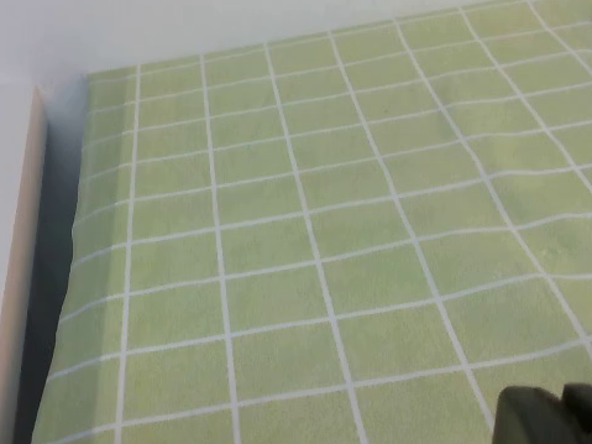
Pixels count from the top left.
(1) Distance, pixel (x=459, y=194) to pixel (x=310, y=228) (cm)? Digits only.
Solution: 8.2
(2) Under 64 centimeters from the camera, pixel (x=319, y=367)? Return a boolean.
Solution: True
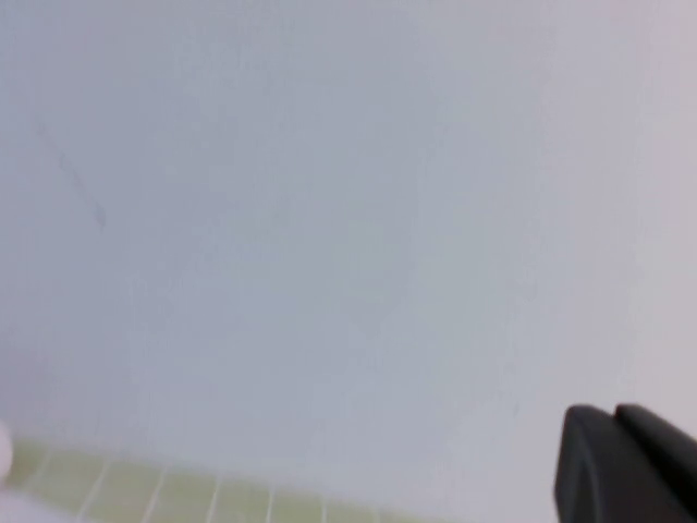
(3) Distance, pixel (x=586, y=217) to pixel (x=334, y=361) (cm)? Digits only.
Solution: 23.6
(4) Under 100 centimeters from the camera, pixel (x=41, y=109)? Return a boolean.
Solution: True
